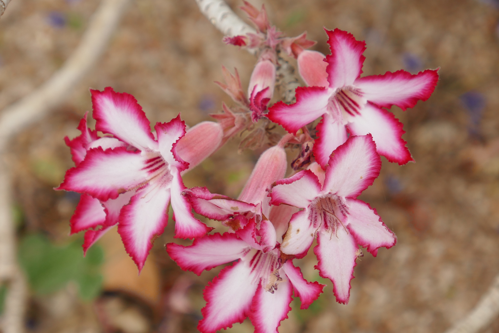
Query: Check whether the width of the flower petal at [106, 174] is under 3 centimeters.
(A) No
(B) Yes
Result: (B) Yes
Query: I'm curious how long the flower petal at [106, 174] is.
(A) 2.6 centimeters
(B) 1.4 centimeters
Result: (A) 2.6 centimeters
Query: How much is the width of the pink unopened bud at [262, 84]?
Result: 0.8 centimeters
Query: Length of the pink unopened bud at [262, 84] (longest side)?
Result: 2.3 centimeters
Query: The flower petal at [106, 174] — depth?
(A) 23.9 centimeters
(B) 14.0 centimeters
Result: (B) 14.0 centimeters
